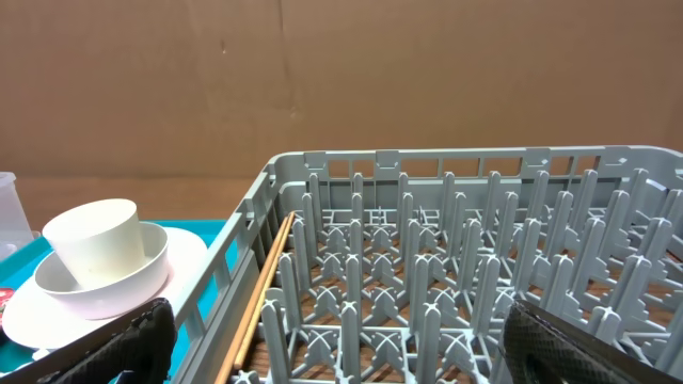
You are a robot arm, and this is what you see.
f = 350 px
Please report the up or down distance, in the wrist camera image, between the gripper's pointing line and the large white plate at <41, 325>. Answer: down 17.5 cm
what sideways move puts the gripper in line with the bowl at <105, 302>? Answer: left 21.5 cm
Calculate the tool-frame translation, excluding approach, that aligns the gripper with the thin wooden stick at <242, 336>. Answer: left 7.9 cm and down 15.6 cm
What's the approach-axis offset to the large white plate at <41, 325> from the fingertips? Answer: 16.3 cm
How far must the jaws travel forward to reach the level of the bowl at <105, 302>? Answer: 17.0 cm
